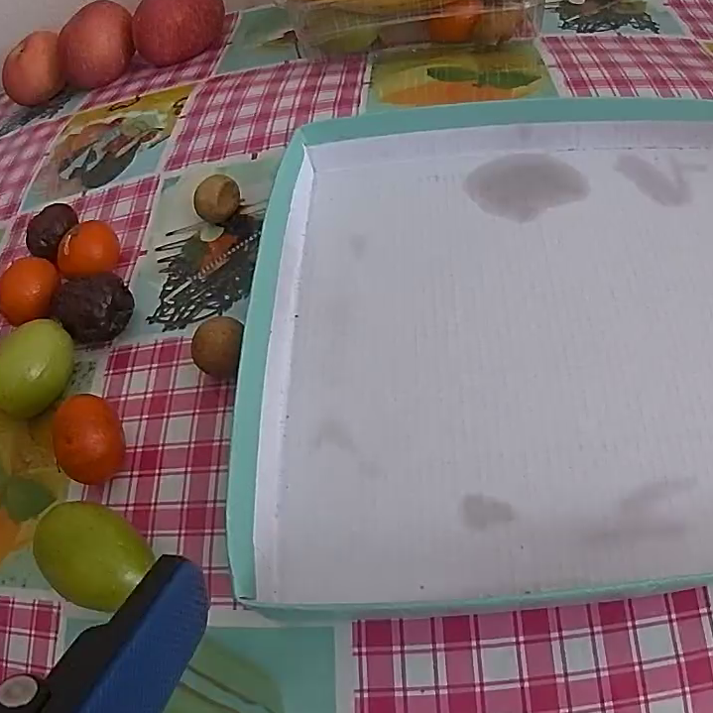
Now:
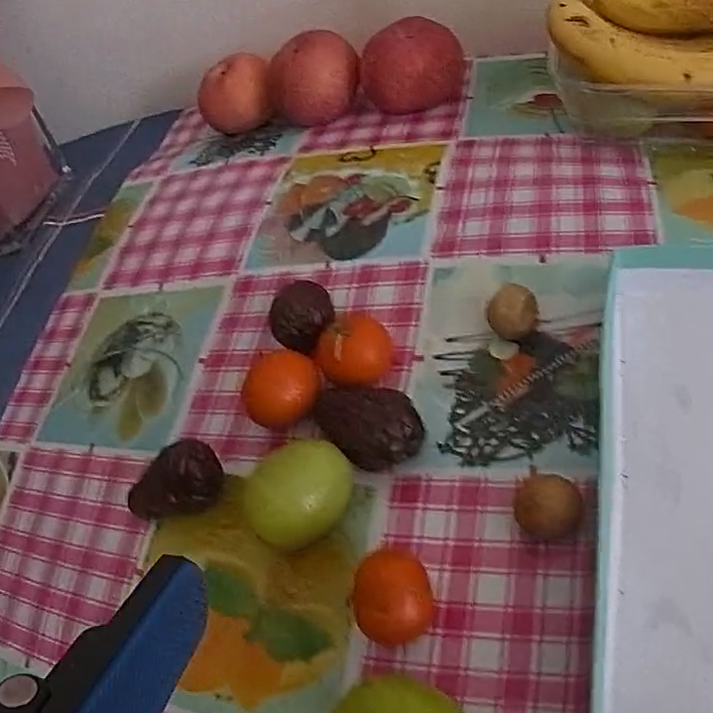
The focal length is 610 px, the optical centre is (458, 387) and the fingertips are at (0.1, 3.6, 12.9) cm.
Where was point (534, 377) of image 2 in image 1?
[232, 251]
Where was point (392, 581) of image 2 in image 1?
[75, 413]
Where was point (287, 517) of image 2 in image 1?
[10, 383]
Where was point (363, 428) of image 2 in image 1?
[74, 302]
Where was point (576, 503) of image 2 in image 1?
[239, 338]
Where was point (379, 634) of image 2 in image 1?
[74, 469]
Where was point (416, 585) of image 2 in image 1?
[98, 419]
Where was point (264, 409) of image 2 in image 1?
[11, 306]
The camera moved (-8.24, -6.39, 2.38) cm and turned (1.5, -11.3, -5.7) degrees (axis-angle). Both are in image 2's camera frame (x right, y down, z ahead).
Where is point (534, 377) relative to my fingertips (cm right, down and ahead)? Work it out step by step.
Match in image 1: (232, 251)
Lens distortion: too large to triangulate
Depth ~ 27.9 cm
Right of the camera = (x - centre x) * depth / focal length = (534 - 458) * 27.9 / 610 = 3.5 cm
Down from the camera = (y - centre y) * depth / focal length = (377 - 387) * 27.9 / 610 = -0.5 cm
From the fingertips = (right, down, depth) - fingertips = (3.5, -0.5, 27.9) - (0.1, 3.6, 12.9) = (3.4, -4.1, 15.0) cm
Between the fingers? no
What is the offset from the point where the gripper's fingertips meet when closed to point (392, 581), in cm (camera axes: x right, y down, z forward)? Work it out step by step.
Match in image 1: (75, 413)
Lens distortion: large, but it has little effect on this depth
Without the rotation = (75, 413) rotated by (-1.5, 11.3, 5.7) degrees = (224, 397)
Shift in y = 397 - 581 = -184 px
Pixels from centre = 397 - 387 = 10 px
Depth = (focal length * move down - pixels from centre * move ahead) / shift = (610 * (-6.39) - 10 * 2.38) / (-184) = (-3897.9 - 23.8) / (-184) = -3921.7 / (-184) = 21.3 cm
Right of the camera ~ -2.4 cm
Down from the camera ~ 7.0 cm
From the fingertips = (right, down, depth) - fingertips = (-2.4, 7.0, 21.3) - (0.1, 3.6, 12.9) = (-2.5, 3.4, 8.4) cm
Between the fingers? no
